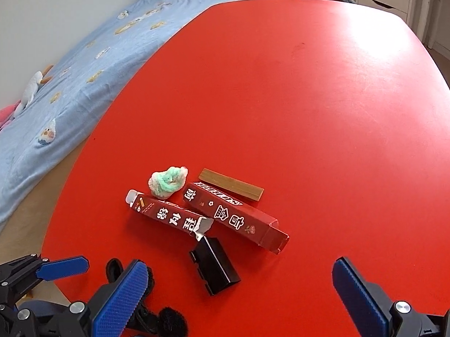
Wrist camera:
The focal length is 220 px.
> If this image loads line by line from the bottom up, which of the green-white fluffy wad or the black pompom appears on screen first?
the black pompom
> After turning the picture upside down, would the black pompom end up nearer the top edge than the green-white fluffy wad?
yes
